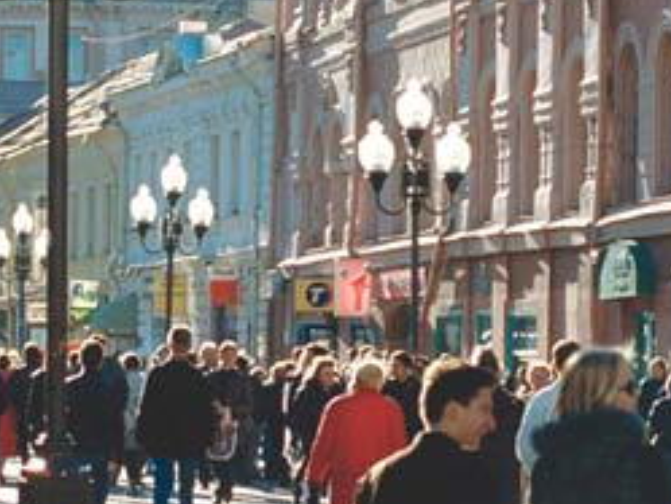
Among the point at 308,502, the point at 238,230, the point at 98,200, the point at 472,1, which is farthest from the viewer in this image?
the point at 98,200

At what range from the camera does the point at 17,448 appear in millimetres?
42086

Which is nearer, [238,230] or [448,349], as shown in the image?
[448,349]

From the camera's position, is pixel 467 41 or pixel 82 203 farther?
pixel 82 203

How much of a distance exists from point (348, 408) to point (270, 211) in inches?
1588

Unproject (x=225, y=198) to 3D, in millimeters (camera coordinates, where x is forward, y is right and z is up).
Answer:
(66469, -1997, 974)

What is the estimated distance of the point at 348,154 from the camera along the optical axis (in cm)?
5773

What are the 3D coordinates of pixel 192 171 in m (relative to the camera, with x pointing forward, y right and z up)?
(68.67, -2.67, 1.51)

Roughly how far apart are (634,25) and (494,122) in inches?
234

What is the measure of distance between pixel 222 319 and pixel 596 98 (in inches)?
811

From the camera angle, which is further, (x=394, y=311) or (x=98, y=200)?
(x=98, y=200)

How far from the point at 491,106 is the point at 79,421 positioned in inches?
981

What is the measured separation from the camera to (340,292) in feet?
177

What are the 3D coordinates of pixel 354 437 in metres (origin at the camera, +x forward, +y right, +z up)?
(22.43, 0.12, -1.13)

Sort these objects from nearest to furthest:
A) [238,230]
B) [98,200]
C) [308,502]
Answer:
[308,502]
[238,230]
[98,200]

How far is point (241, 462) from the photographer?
41122 mm

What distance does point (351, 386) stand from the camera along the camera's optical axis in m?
22.9

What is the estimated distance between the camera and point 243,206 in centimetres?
6503

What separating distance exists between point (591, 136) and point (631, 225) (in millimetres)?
2135

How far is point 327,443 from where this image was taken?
2262 centimetres

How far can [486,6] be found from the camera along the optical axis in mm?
51476

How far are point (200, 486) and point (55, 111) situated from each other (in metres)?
23.9

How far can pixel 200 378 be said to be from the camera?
84.4 ft
